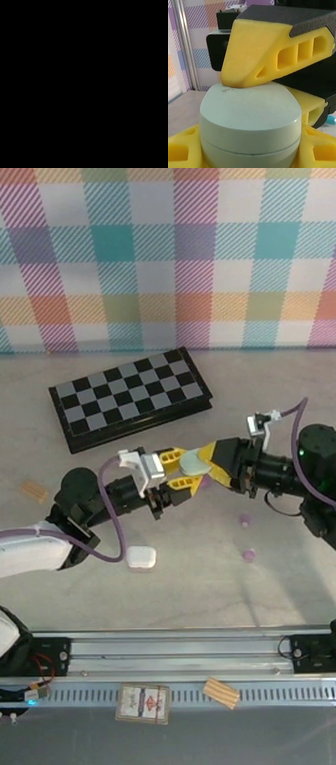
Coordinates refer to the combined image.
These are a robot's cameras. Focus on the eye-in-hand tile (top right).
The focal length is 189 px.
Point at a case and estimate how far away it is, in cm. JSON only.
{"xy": [250, 117], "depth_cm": 6.0}
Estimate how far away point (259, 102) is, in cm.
6.8
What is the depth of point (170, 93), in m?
0.754
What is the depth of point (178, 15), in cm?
76.3
